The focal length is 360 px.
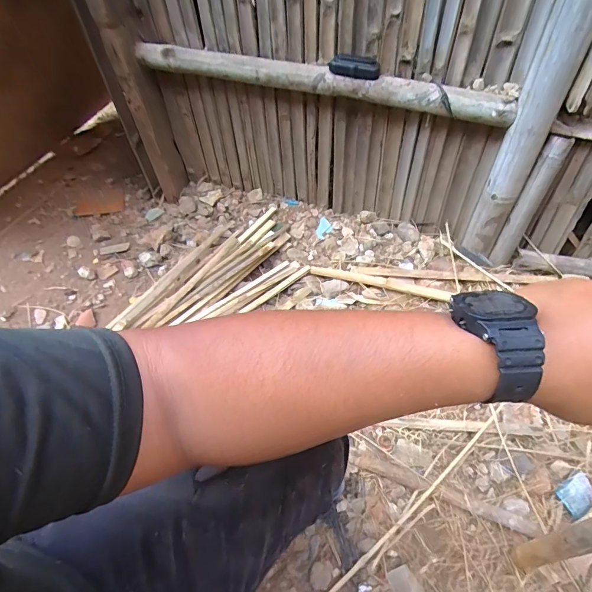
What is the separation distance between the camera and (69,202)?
124.2 centimetres

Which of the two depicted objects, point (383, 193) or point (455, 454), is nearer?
point (455, 454)

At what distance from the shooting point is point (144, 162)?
3.634 ft

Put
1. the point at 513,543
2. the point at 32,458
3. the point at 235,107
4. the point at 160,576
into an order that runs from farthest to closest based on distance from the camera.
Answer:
the point at 235,107 > the point at 513,543 > the point at 160,576 > the point at 32,458

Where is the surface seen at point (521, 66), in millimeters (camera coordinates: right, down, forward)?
(436, -444, 703)

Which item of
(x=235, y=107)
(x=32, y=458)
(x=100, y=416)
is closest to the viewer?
(x=32, y=458)

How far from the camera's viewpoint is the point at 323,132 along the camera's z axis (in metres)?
0.963

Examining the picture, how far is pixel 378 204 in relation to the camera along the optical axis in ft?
3.496

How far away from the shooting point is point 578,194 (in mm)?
841

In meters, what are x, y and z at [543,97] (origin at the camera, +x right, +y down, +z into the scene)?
(0.465, -0.374, 0.684)

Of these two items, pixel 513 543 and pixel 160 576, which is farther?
pixel 513 543

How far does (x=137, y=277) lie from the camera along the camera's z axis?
1.041m

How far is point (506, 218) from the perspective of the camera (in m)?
0.902

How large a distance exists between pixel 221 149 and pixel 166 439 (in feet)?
3.517

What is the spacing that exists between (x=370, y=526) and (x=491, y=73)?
0.915 metres

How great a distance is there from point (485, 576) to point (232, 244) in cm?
90.7

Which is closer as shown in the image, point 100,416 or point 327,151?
point 100,416

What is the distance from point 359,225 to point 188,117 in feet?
1.971

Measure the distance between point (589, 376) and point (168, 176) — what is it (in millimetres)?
1185

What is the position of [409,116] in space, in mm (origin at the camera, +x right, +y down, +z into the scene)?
(265, -418, 848)

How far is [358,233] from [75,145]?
1110 millimetres

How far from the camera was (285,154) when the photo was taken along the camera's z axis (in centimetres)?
104.8

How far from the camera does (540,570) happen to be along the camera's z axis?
623 mm
